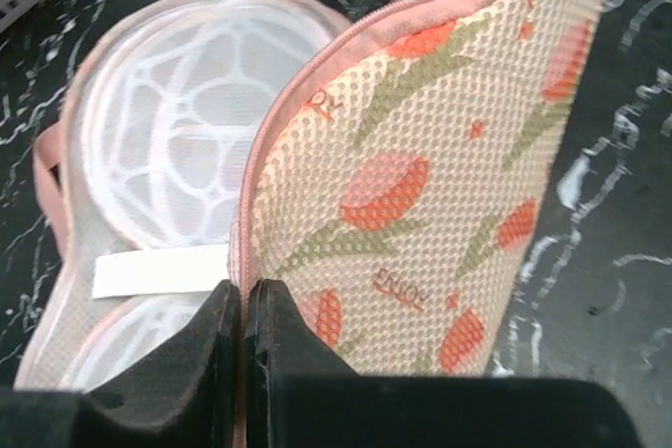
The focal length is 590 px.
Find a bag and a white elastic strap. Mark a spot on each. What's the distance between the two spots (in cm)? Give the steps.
Bag: at (403, 149), depth ≈ 16.4 cm
White elastic strap: at (169, 271), depth ≈ 29.4 cm
Offset across the image ≈ 10.0 cm
Depth offset = 29.4 − 16.4 = 13.0 cm
Straight-line distance = √(offset across the image² + depth offset²) = √(10.0² + 13.0²) = 16.4 cm
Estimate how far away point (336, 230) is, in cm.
16.3
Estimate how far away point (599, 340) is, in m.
0.254
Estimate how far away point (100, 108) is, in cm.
32.6
